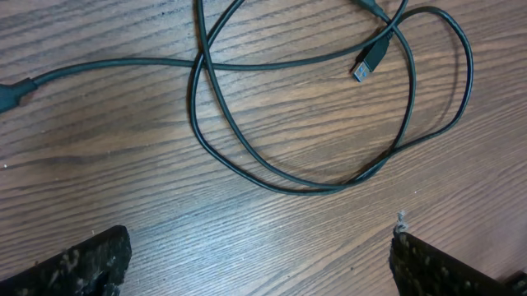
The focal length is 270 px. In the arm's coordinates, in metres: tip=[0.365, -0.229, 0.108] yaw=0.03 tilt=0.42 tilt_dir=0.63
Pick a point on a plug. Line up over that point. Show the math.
Plug: at (15, 90)
Spot straight below the gripper: (210, 160)
Offset right in the picture ~ -0.109 m
Offset up in the picture ~ 0.051 m
Picture right, in the arm's axes = (cos(yaw), sin(yaw)) = (cos(0.03), sin(0.03)) = (1.000, 0.030)
Picture up, in the arm's axes = (-sin(yaw), cos(yaw)) = (-0.030, 1.000)
Move = offset right * picture right + offset up * picture up = -0.109 * (1.000, 0.030) + 0.051 * (-0.030, 1.000) = (-0.111, 0.048) m
Target = tip + move = (0.365, -0.229) + (-0.111, 0.048) = (0.254, -0.181) m
Distance to move = sqrt((-0.111)**2 + 0.048**2) = 0.121 m
Lined up to begin with (within 0.02 m)? 0.121 >= 0.02, so no
